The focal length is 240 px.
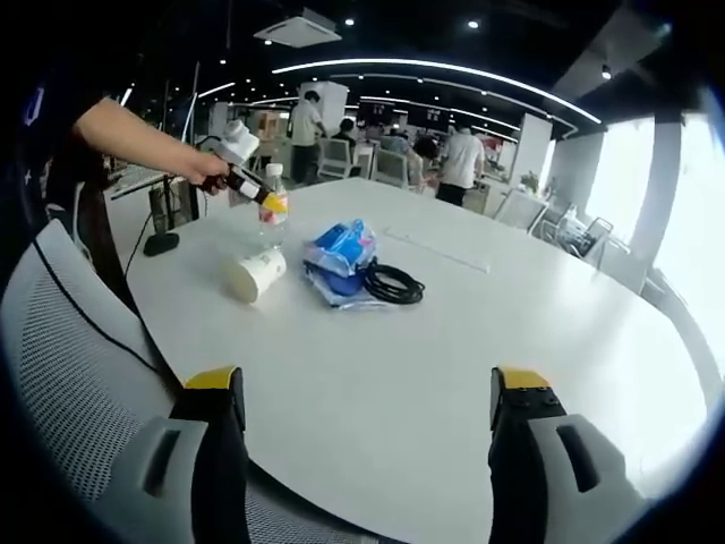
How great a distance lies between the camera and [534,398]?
69 millimetres

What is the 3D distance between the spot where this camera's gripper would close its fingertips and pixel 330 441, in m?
0.137

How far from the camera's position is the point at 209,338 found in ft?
0.857

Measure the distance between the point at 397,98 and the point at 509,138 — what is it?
9.000 ft

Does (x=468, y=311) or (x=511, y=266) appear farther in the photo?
(x=511, y=266)

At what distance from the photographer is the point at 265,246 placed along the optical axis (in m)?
0.489

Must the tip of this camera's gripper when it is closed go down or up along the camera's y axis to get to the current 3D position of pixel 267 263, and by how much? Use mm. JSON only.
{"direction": "up", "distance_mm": 62}

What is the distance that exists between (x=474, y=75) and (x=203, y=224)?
5.042m

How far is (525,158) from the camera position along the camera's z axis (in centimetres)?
396.2

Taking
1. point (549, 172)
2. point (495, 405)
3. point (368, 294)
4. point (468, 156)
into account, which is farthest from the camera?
point (549, 172)

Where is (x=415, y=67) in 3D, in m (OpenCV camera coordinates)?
(0.976, -3.987, 3.456)

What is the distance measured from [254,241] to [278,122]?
5.146 m

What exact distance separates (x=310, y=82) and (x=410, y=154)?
3.840 meters

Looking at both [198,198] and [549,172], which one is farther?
[549,172]

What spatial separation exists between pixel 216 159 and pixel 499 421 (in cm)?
47.8

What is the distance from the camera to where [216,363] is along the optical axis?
234 mm

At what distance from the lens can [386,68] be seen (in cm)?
371.8

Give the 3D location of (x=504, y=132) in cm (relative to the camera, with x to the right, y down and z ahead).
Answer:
(314.9, -309.0, 414.1)

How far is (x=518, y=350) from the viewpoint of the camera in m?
0.321

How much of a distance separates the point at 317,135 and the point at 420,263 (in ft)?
11.329

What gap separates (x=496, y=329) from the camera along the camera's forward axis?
0.366m

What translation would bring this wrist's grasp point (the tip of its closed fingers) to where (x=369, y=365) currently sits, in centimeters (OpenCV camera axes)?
(-0.7, 6.5, 15.1)

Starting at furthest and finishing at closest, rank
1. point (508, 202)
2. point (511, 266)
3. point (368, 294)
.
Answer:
1. point (508, 202)
2. point (511, 266)
3. point (368, 294)

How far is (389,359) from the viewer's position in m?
0.290

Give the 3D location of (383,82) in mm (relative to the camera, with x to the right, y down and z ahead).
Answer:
(404, -4314, 4339)

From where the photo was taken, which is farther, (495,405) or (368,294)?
(368,294)

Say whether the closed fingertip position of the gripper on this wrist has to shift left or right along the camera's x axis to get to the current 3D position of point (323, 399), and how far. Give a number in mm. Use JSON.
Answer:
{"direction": "left", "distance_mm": 57}
